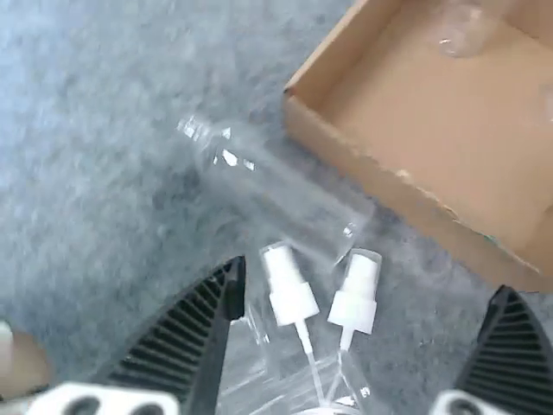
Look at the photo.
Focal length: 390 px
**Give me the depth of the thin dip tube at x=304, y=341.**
21.5 cm.

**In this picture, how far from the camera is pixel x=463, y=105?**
24.9 cm.

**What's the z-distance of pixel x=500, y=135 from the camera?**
24.2 cm.

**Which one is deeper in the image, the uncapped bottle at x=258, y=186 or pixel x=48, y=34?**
Pixel x=48, y=34.

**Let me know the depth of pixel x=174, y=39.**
26.9 cm.

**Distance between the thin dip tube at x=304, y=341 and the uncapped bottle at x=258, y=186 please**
9.3 cm.

